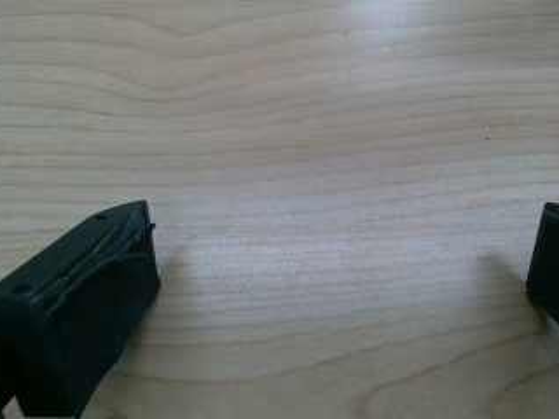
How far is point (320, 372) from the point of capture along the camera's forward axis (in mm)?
88

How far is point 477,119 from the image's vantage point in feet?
0.37

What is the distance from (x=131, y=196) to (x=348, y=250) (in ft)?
0.21

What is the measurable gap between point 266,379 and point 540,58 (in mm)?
133

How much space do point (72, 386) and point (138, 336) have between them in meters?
0.03

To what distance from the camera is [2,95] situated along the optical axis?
5.06 inches

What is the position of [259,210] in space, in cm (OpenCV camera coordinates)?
(-0.5, 0.0, 10.6)

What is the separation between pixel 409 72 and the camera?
0.12 meters

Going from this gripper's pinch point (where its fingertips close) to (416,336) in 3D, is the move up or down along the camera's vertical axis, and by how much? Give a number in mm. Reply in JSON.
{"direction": "down", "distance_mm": 29}

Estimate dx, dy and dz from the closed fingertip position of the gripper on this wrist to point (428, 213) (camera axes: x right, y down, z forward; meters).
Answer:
(0.025, -0.001, -0.008)

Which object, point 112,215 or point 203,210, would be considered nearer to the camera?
point 112,215

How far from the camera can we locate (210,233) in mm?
104

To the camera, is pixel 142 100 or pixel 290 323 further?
pixel 142 100

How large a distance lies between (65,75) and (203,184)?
0.07 metres

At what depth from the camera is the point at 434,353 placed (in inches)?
3.47

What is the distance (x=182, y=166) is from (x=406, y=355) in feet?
0.26

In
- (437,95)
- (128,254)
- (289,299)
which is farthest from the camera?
(437,95)

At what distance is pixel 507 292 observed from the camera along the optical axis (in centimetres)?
9.2

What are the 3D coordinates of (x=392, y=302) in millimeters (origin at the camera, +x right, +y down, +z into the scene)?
(28, 23, 94)

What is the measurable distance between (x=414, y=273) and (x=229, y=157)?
0.06 meters

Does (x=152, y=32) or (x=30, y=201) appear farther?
(x=152, y=32)

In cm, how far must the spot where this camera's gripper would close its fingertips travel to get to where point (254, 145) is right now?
3.2

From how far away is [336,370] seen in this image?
0.09 m

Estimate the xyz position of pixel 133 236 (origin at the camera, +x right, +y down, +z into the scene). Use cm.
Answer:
(-2.9, 0.5, 7.7)

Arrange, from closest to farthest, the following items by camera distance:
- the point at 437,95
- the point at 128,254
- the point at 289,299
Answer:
the point at 128,254, the point at 289,299, the point at 437,95

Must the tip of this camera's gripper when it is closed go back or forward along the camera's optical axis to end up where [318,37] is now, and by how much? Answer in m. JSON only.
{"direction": "forward", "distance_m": 0.020}

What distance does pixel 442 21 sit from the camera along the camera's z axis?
0.13 meters
